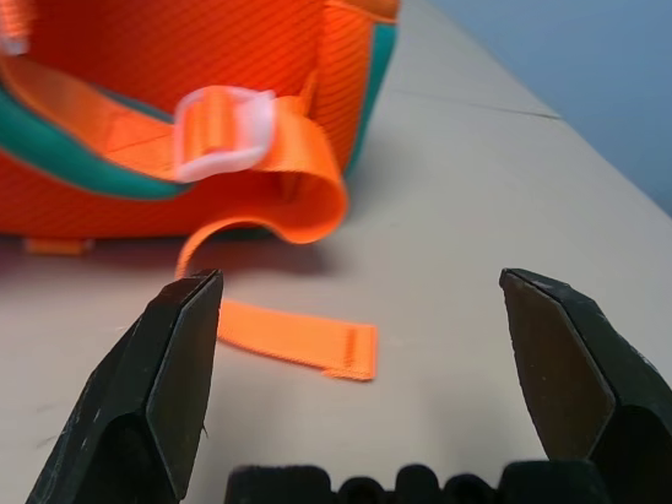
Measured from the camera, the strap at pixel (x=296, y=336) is 7.4 in away.
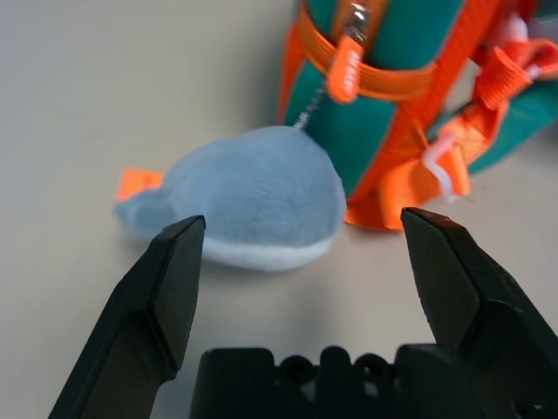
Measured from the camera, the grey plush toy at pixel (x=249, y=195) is 5.9 in away.
